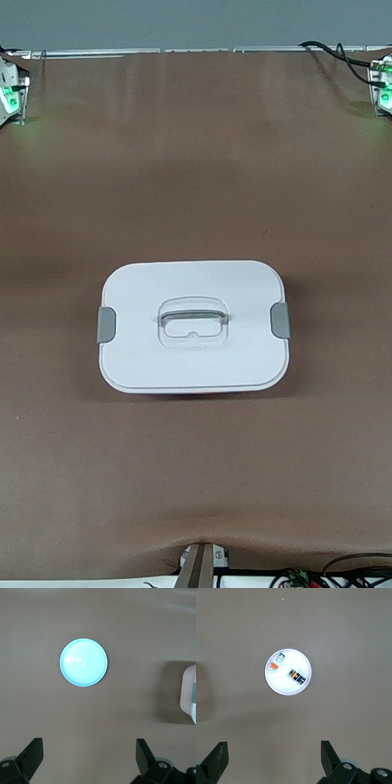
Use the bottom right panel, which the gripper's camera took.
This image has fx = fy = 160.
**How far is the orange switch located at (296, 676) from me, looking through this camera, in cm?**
61.9 centimetres

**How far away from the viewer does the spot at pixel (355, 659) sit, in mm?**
647 millimetres

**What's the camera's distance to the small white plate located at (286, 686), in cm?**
65.3 centimetres

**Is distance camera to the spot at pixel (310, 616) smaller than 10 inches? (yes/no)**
No

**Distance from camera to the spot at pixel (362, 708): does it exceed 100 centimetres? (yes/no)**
No

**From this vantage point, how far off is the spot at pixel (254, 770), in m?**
0.692 metres

